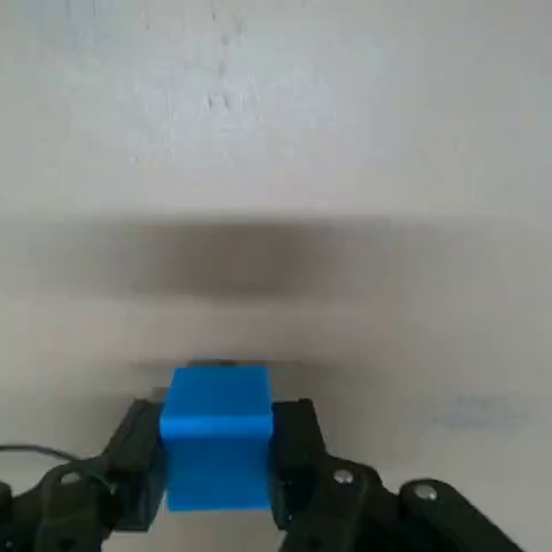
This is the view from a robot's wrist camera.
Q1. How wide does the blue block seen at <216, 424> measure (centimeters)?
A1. about 3.0 centimeters

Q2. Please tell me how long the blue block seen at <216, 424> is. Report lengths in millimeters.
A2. about 44 millimeters

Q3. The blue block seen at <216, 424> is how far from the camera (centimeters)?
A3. about 12.2 centimeters

